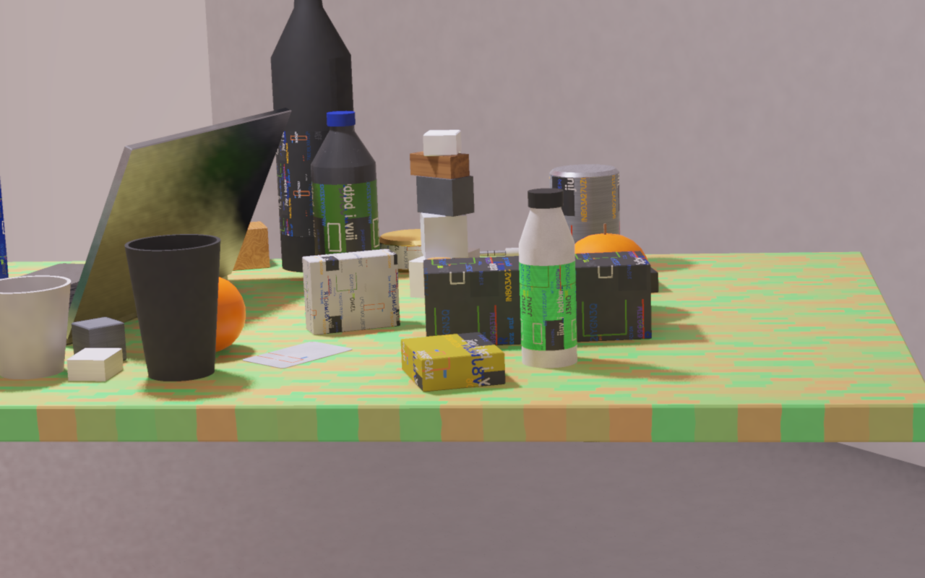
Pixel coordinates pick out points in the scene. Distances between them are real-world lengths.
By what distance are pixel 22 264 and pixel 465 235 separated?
575mm

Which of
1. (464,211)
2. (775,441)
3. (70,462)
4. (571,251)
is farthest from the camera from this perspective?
(70,462)

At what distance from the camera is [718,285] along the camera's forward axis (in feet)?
6.137

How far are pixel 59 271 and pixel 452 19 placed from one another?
3.538 meters

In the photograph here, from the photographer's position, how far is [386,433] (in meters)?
1.458

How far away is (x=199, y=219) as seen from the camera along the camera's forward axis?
184.0 cm

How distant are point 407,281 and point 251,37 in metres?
4.633

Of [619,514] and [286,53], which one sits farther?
[619,514]

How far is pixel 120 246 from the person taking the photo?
5.595 ft

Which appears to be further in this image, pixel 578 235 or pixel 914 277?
pixel 914 277

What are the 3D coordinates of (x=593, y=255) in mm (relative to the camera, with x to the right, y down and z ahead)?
(120, -31, 1686)

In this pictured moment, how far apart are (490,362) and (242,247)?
611 millimetres

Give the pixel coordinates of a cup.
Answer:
(176,303)

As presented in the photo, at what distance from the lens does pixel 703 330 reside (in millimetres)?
1675

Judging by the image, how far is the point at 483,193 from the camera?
5434mm

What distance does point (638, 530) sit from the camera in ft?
12.515

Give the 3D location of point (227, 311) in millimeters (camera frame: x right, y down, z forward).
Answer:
(-208, 20, 1626)

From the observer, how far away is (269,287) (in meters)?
1.945
